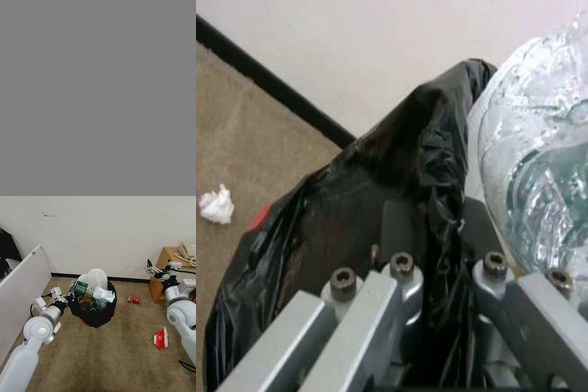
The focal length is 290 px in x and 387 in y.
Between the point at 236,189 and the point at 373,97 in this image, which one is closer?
the point at 236,189

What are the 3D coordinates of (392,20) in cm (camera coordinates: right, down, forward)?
(0.0, -34.1, 74.7)

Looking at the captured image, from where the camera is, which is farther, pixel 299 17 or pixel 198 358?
pixel 299 17

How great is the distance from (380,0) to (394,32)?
6.9 centimetres

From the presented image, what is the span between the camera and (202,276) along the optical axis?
521 mm

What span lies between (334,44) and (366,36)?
0.290ft

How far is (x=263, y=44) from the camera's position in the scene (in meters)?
0.76

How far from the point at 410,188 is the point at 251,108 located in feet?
2.54

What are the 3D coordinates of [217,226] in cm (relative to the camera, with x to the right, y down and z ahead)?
(-34.3, 4.6, 57.7)

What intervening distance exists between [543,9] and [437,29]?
281 millimetres

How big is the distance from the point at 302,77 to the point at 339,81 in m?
0.10

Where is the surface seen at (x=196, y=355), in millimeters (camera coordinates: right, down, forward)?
(-309, 189, 462)

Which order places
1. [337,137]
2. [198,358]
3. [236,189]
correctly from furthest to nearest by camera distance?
1. [337,137]
2. [236,189]
3. [198,358]

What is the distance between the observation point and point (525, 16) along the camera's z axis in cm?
75.2

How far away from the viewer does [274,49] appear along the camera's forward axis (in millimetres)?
772

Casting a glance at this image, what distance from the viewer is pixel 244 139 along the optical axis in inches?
27.88

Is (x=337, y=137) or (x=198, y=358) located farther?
(x=337, y=137)

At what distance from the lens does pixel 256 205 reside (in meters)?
0.65

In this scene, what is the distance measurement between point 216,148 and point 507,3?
0.75 meters

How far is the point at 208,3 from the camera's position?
0.71 meters

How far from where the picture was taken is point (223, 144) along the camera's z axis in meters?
0.67

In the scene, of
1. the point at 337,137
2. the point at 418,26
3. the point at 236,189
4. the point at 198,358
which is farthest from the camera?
the point at 337,137

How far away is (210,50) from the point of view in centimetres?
75.7
